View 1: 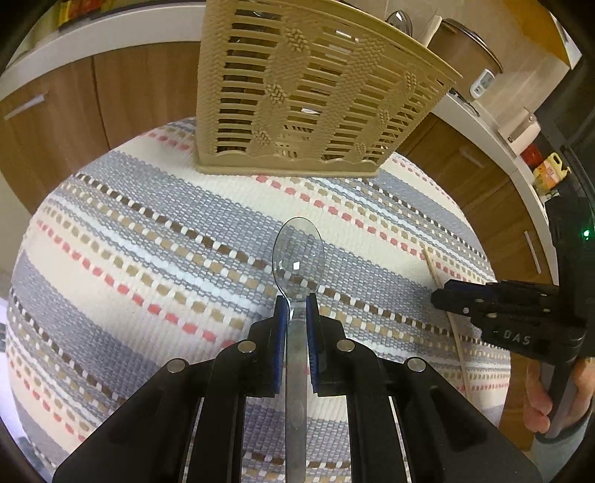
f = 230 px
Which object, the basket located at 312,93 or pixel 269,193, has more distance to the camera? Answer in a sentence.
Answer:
Pixel 269,193 is more distant.
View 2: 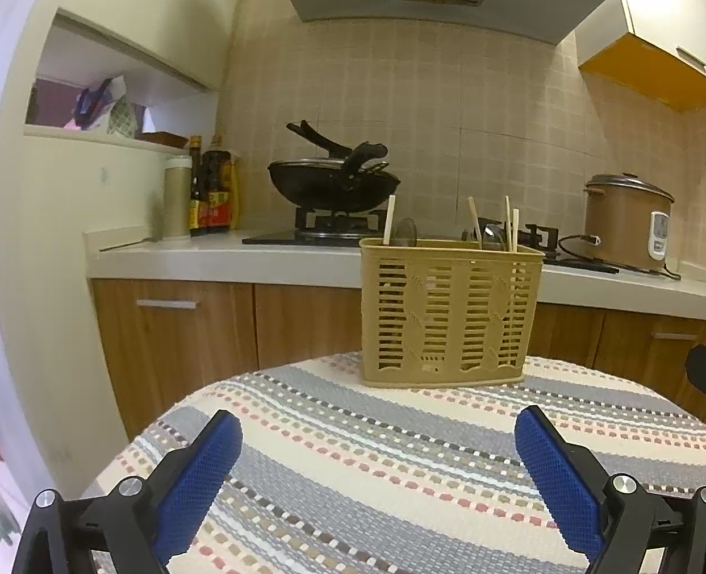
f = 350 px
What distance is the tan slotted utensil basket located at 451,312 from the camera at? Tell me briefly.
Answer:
Approximately 33.1 centimetres.
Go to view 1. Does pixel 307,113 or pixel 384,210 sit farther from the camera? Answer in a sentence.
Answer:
Pixel 384,210 is the more distant one.
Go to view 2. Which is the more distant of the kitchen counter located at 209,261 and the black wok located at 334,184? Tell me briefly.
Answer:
The black wok.
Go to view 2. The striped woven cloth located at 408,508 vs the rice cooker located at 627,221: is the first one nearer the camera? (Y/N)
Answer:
Y.
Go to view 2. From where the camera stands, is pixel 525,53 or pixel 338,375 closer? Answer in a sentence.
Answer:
The closer one is pixel 338,375.
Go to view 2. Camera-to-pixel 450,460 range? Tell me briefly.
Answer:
Looks like 23.8 centimetres.
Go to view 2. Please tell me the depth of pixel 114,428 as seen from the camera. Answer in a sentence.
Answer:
That's 62.7 centimetres.
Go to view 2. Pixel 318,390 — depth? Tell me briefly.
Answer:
Looks like 34.5 centimetres.
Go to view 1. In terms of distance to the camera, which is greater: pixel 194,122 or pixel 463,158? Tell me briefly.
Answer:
Pixel 463,158.
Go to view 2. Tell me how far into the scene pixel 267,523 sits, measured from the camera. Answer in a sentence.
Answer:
It's about 17.9 centimetres away.
